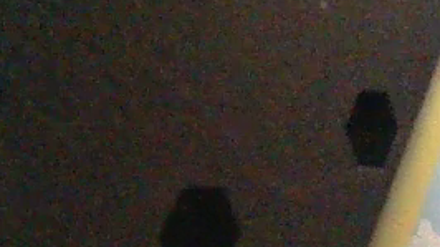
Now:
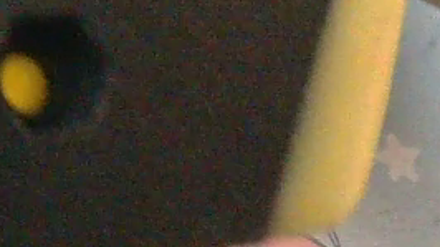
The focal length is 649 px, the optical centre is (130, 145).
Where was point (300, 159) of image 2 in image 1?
moved
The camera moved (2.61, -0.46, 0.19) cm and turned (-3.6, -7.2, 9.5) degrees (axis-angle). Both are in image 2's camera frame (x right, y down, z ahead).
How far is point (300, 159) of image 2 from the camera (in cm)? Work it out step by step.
Match in image 1: it moved, so can't triangulate
Depth ≈ 4.4 cm
